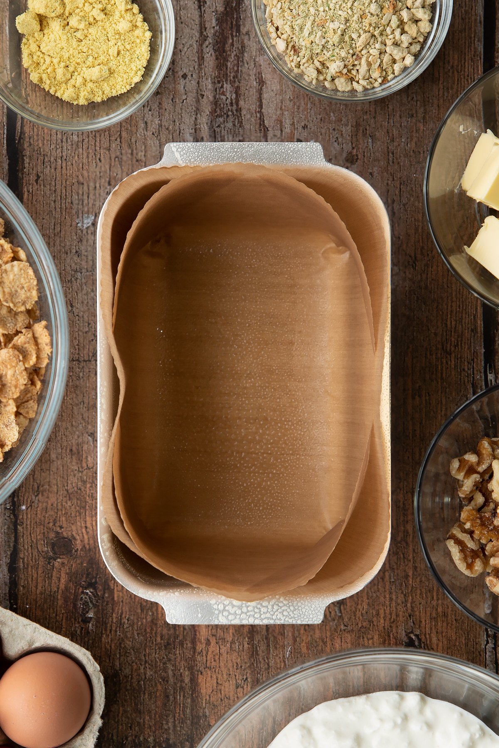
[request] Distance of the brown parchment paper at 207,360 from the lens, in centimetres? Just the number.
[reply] 41.2
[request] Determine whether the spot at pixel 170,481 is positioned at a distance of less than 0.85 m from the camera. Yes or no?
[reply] yes
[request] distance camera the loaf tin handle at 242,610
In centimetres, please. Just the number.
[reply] 39.2
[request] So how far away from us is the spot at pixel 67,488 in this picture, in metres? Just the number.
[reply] 0.425
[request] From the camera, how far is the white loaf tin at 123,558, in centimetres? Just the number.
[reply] 39.2
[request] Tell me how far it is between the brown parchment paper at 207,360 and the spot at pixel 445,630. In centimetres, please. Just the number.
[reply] 19.0
